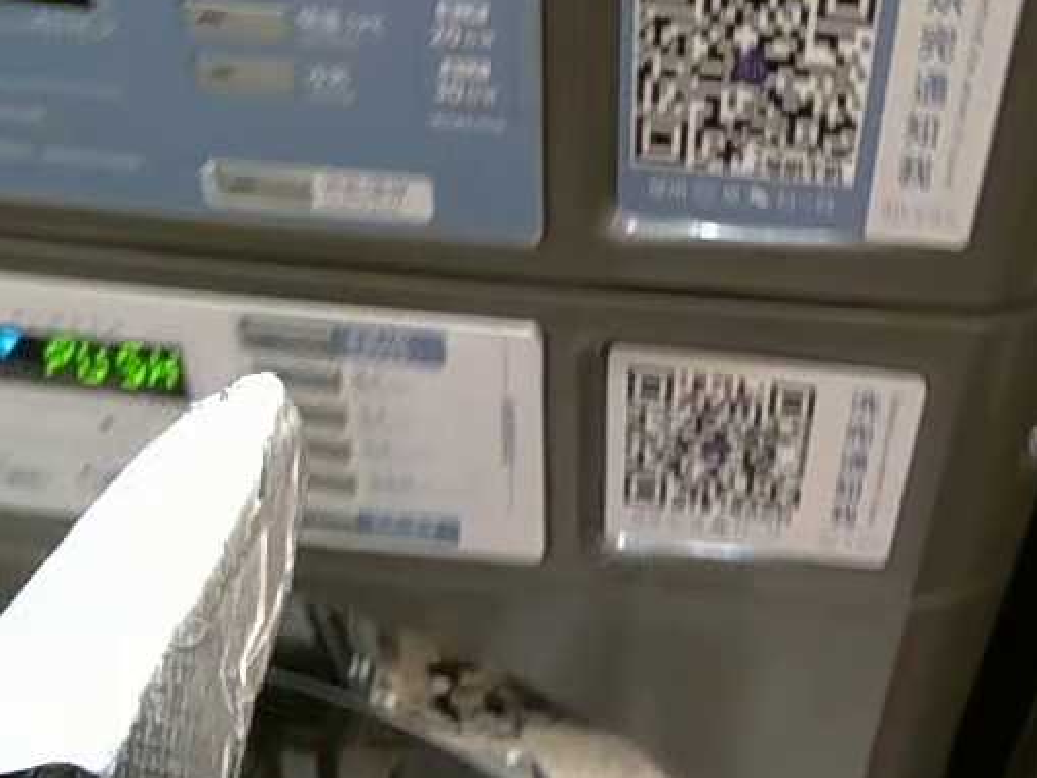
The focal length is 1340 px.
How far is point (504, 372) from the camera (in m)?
0.42
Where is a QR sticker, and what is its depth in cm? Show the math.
Location: (756, 21)
Edge pixels: (635, 57), (871, 76)
Size in pixels = √((871 - 635)² + (76 - 57)²) = 237 px
Real size ≈ 6.1 cm
Depth = focal length · real size / size in pixels = 1340 · 6.1 / 237 = 34.5 cm
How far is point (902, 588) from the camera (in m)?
0.48
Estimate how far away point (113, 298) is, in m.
0.41
